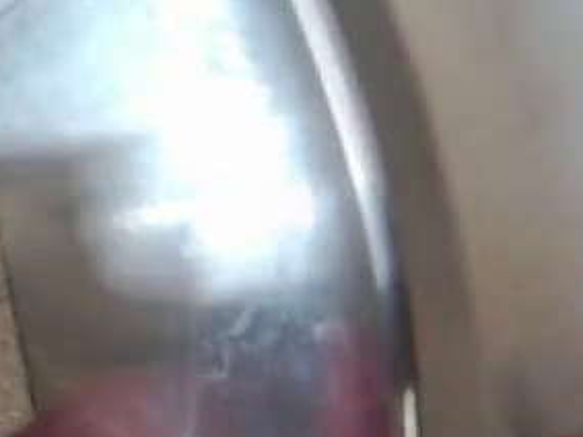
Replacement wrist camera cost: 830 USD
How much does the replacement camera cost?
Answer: 830 USD
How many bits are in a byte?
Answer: Eight bits
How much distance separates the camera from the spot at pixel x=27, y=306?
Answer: Around 7.3 inches.
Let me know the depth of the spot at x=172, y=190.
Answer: It's roughly 6.0 inches from the lens.
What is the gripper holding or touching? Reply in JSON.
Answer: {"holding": null, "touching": null, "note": "no gripper contact can be made out"}
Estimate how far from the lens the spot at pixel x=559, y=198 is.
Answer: It's 4.7 inches away.
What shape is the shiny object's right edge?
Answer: It is a smooth curve.
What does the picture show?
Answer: A blurry close-up of a shiny, silvery object with a bright glare and some red near the bottom, beside a beige-brown surface.
